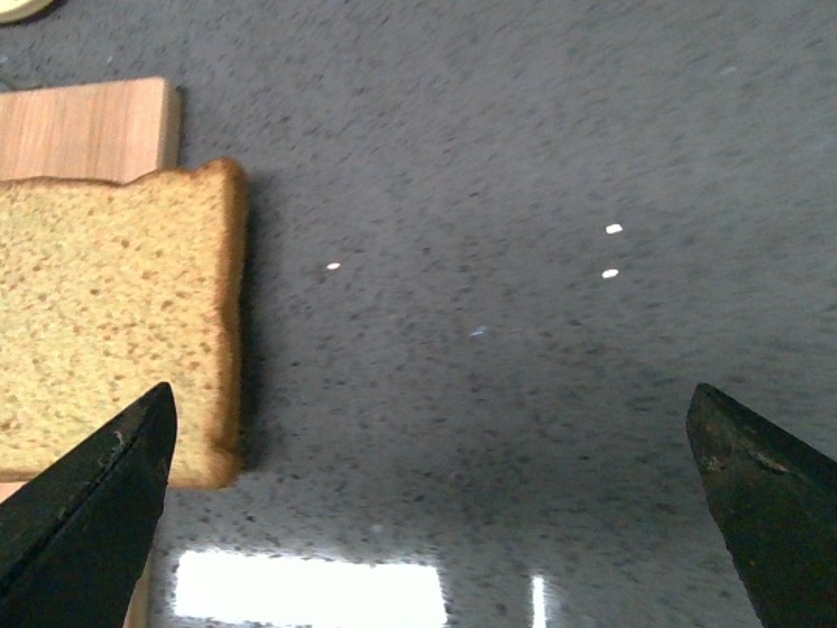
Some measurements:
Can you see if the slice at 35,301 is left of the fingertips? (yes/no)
yes
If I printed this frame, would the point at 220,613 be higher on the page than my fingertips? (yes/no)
no
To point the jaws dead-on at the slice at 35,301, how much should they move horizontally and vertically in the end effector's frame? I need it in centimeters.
left: 13 centimeters; down: 6 centimeters
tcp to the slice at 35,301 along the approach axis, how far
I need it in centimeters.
approx. 12 centimeters
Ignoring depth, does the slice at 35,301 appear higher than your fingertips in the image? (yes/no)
yes
